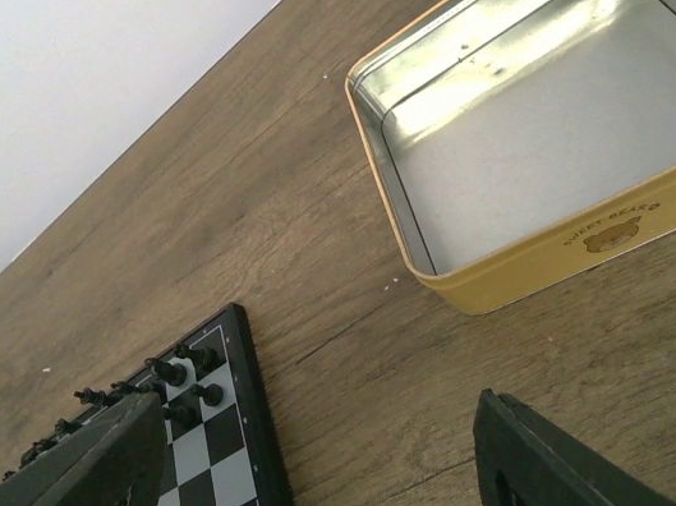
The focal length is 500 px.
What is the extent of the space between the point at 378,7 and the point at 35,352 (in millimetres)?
526

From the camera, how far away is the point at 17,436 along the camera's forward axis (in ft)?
1.66

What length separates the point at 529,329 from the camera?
0.889ft

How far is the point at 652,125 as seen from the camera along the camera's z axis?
278 mm

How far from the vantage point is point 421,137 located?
1.193 ft

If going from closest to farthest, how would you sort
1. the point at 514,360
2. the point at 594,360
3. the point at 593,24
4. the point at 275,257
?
the point at 594,360 < the point at 514,360 < the point at 593,24 < the point at 275,257

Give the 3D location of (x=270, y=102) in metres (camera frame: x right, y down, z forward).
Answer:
(-0.067, -0.149, 0.489)

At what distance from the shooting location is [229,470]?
1.052 ft

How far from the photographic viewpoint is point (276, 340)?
363 millimetres

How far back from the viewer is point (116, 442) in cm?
7.4

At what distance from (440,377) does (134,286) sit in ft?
1.10

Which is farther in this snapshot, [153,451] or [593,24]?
[593,24]

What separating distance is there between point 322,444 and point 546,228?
0.18m

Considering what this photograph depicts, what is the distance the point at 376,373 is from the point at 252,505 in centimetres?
11.0

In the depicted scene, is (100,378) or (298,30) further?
(298,30)

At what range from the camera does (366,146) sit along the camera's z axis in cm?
30.9

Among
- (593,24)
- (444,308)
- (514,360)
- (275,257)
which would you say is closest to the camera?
(514,360)

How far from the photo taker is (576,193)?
0.938 feet

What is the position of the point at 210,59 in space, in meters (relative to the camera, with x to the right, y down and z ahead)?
(-0.161, -0.244, 0.615)

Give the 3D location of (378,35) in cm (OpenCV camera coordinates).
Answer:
(3.6, -19.2, 43.7)

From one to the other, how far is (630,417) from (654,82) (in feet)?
0.60

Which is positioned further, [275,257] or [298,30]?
[298,30]

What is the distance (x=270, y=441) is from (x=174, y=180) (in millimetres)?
320
